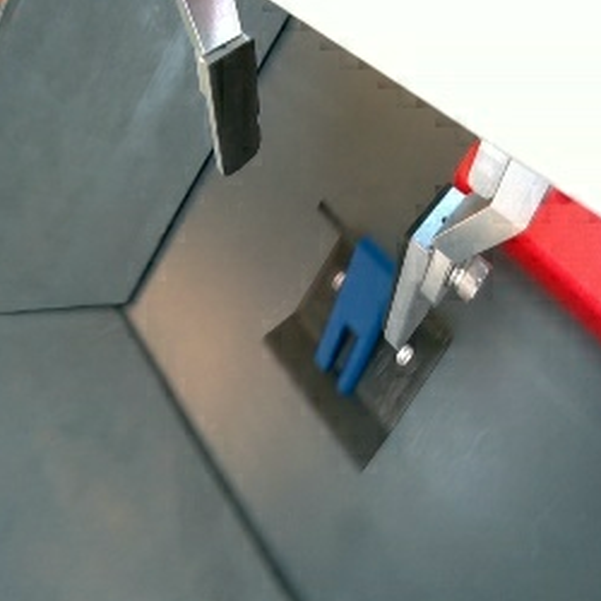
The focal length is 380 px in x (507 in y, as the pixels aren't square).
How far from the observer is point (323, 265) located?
0.354 m

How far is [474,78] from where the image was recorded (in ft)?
0.207

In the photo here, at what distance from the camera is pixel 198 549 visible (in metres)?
0.341

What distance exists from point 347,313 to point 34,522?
0.310m

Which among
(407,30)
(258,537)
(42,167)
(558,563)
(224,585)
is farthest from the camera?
(42,167)

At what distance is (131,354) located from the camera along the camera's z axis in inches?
16.73

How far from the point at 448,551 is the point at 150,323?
0.349 meters

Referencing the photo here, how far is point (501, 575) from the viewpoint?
0.937 feet

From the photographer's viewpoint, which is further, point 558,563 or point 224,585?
point 224,585

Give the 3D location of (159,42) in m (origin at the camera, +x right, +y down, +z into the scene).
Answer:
(-0.144, -0.198, 0.377)

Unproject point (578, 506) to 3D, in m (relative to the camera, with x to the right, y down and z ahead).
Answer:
(0.200, 0.111, 0.272)

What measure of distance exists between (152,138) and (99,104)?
0.056m

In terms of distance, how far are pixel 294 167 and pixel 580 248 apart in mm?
245

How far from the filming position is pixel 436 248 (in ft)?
0.325

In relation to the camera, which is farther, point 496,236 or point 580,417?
point 580,417

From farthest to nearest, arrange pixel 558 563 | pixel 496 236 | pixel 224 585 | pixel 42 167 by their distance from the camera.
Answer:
pixel 42 167 → pixel 224 585 → pixel 558 563 → pixel 496 236

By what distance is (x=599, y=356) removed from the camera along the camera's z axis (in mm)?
275

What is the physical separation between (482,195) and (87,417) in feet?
1.334

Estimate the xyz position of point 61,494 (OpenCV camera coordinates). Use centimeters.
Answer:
(-22.3, 13.6, 34.2)

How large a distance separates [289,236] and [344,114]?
105 millimetres

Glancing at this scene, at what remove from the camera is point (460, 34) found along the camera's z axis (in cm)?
6.2

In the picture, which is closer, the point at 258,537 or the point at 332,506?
the point at 332,506

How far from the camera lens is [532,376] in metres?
0.290
